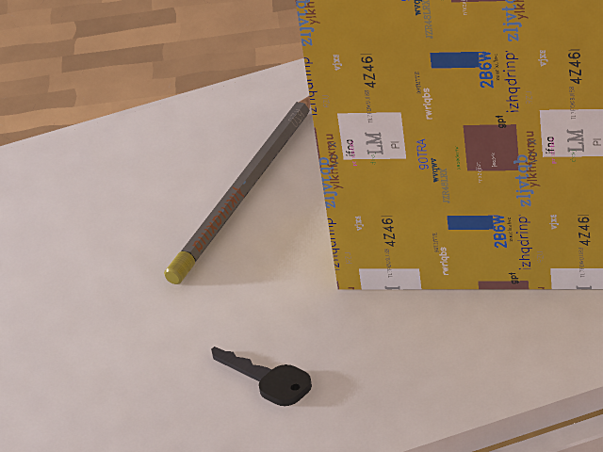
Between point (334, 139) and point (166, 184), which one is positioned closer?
point (334, 139)

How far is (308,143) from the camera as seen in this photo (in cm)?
104.6

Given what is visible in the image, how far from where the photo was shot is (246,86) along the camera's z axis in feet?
3.581

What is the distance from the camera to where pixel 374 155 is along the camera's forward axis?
0.907m

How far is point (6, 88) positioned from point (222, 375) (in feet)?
3.428

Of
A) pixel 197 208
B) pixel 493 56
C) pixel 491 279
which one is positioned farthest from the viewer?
pixel 197 208

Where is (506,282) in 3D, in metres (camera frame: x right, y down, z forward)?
(0.088, 0.024, 0.940)

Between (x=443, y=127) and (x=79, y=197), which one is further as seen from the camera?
(x=79, y=197)

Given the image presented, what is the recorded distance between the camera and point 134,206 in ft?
3.358

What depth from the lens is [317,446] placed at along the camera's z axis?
88.1 centimetres

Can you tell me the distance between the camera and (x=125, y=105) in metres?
1.880

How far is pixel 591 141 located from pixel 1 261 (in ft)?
0.935

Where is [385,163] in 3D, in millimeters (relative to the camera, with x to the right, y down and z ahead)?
(35, -26, 909)

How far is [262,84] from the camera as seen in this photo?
1.091 m

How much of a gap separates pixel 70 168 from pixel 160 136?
0.155ft

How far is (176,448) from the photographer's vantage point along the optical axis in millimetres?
890

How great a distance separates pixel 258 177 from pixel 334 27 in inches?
6.50
